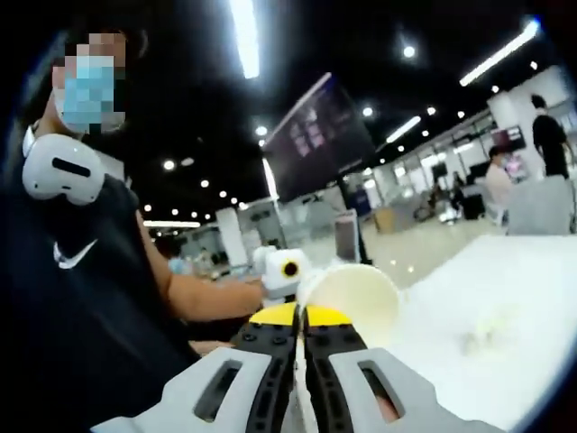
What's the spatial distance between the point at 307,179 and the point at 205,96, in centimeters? Roughly 194.8 cm.
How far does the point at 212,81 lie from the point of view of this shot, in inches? Roughly 59.8 in.
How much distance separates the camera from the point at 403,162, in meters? Roughly 4.686 m.
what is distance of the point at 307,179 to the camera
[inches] Roughly 30.3 in.
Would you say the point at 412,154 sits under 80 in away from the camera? Nope.
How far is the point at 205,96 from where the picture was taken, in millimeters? Roughly 1712 mm.
